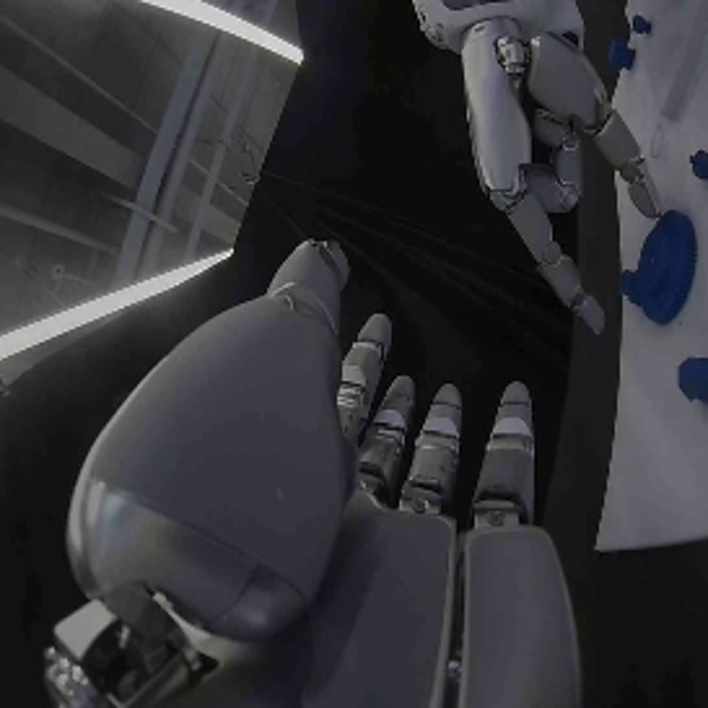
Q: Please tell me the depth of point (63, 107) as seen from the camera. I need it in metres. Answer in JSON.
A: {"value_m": 1.43}
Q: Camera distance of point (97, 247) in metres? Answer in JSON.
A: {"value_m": 1.93}
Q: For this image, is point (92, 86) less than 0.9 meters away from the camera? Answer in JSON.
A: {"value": false}
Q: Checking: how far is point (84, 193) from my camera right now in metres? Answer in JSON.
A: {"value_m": 1.76}
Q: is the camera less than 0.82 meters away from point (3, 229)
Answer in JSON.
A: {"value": false}
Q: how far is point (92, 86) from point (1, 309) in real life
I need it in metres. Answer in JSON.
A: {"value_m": 1.38}
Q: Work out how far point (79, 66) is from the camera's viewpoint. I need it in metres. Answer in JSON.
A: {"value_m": 1.43}
